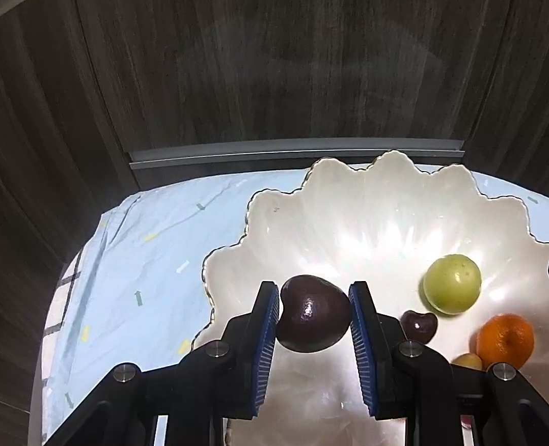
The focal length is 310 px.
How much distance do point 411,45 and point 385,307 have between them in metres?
0.33

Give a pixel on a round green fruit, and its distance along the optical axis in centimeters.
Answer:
(451, 283), 20.0 centimeters

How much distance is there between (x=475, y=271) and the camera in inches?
7.82

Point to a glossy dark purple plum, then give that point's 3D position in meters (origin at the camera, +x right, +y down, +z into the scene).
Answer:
(311, 313), at (0.012, 0.032, 0.106)

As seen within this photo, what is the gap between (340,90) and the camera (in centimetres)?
40.0

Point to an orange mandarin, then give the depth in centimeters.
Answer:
[505,338], 16.6 centimeters

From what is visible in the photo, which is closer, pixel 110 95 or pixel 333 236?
pixel 333 236

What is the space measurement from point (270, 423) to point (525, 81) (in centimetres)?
56.0

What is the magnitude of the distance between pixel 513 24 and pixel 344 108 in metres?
0.29

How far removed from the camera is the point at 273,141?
0.47 meters

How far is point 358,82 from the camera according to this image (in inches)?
15.27

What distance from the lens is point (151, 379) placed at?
0.243 ft

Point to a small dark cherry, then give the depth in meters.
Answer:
(418, 326), 0.197 meters

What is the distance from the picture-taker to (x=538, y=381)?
0.15 m

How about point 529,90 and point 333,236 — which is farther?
point 529,90

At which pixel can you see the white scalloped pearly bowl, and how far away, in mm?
[261,221], 232 mm

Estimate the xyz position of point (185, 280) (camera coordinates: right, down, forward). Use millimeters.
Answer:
(-80, 51, 267)

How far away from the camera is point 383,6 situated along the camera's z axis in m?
0.30

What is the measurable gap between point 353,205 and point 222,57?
0.27 metres

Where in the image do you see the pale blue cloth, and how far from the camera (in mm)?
(138,251), 286 mm

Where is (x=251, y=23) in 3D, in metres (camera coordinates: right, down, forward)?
(-0.035, -0.242, 0.327)

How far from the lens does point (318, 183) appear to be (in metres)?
0.25

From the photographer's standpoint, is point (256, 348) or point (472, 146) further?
point (472, 146)
